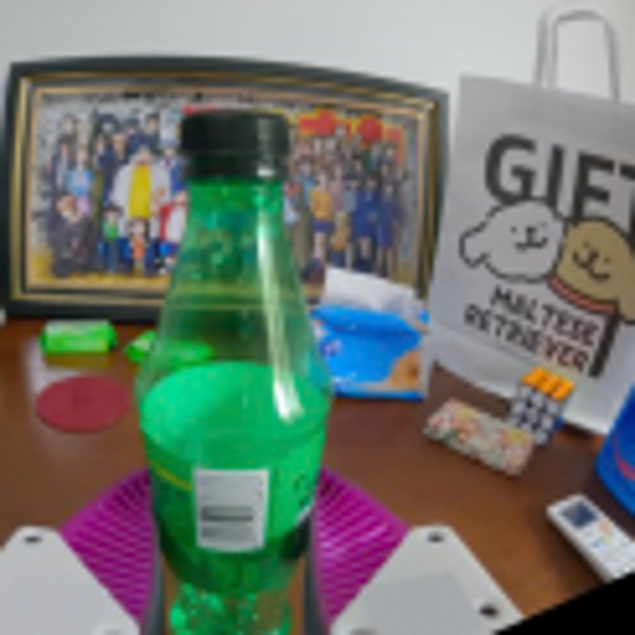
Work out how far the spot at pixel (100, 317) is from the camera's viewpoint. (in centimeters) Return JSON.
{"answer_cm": 53.8}
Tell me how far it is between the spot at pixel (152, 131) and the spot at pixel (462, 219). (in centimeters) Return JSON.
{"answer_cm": 40.0}
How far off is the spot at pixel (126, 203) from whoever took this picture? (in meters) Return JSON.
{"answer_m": 0.524}
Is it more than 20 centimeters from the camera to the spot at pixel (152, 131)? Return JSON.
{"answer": true}
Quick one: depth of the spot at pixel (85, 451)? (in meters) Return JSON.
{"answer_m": 0.320}
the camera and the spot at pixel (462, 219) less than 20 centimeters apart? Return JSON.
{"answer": false}
